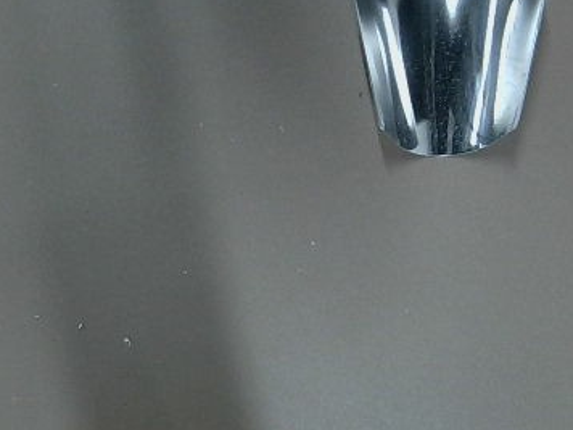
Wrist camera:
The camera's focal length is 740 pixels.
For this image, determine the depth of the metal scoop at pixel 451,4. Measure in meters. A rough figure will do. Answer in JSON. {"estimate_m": 0.36}
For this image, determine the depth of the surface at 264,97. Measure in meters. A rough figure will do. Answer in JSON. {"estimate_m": 0.40}
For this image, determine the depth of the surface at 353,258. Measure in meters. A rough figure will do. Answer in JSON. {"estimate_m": 0.40}
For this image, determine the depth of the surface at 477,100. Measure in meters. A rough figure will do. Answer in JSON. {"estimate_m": 0.37}
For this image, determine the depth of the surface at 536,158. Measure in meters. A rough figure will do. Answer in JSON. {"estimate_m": 0.39}
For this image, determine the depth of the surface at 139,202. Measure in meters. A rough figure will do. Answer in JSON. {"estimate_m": 0.40}
